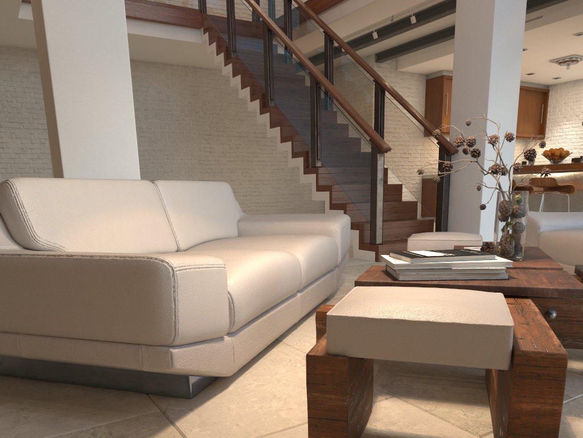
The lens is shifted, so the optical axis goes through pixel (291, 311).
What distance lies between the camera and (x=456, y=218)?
512 centimetres

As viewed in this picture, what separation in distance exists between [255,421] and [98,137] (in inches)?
88.2

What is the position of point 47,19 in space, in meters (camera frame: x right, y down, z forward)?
(-1.33, -1.60, 2.72)

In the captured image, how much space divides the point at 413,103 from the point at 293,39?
351cm

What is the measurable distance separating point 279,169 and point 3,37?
5.02m

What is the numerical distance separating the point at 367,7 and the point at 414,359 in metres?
6.40

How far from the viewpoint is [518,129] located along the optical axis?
10.7m

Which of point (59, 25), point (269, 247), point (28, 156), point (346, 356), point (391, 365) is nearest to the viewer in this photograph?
point (346, 356)

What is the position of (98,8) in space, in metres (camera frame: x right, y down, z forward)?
(-1.10, -1.72, 2.83)

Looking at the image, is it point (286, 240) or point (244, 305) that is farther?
point (286, 240)

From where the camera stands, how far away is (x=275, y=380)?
1855mm

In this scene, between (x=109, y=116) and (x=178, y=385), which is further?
(x=109, y=116)

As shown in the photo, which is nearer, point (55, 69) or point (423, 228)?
point (55, 69)

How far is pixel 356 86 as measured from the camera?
19.9ft

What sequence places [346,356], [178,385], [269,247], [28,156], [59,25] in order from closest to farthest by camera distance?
[346,356] → [178,385] → [269,247] → [59,25] → [28,156]

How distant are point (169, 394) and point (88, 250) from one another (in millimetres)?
711

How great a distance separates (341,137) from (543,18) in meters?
4.16

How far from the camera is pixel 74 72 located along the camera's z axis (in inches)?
111

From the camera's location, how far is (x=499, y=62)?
15.1 feet

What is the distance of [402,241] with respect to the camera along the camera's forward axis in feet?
16.5

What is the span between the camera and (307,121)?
18.0 feet

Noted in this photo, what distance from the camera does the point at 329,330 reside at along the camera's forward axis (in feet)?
3.79

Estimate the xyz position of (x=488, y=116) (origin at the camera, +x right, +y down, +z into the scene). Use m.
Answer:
(1.85, -1.83, 4.66)
